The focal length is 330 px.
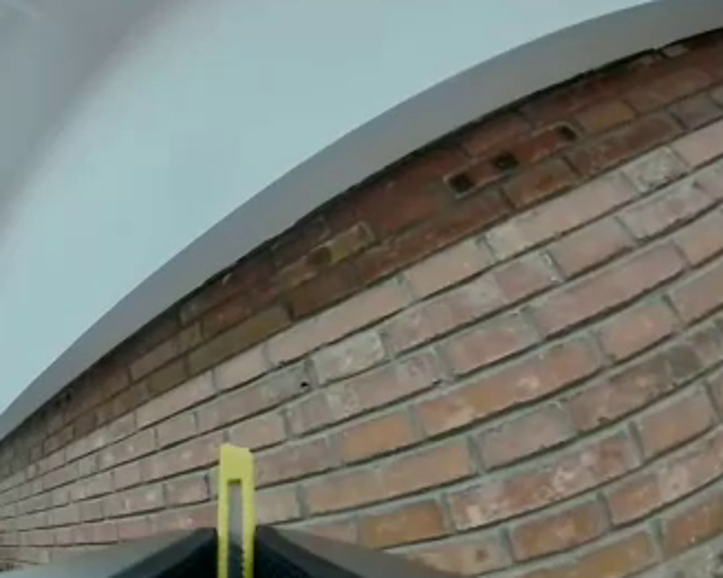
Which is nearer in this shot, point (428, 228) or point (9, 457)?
point (428, 228)

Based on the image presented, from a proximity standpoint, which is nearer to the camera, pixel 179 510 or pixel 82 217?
pixel 179 510

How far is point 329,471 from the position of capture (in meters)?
0.418

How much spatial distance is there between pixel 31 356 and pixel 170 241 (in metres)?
0.578

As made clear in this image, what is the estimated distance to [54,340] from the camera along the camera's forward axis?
53.6 centimetres

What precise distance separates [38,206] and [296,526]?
4.750 feet

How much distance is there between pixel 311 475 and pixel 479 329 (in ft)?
0.985

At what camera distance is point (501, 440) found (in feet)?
1.250

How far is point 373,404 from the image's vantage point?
1.439ft

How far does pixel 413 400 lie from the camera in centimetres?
42.9

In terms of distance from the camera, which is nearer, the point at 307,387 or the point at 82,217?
the point at 307,387

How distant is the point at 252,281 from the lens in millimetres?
584

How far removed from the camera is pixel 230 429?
482mm

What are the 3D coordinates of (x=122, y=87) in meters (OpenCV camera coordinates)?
(-0.755, -0.772, 0.925)

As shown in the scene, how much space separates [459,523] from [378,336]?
264mm

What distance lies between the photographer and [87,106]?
1.061 meters

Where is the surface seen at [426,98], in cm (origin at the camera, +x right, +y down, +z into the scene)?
(9.5, -25.0, 44.7)

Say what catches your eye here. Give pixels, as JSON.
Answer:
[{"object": "knife", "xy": [232, 497]}]
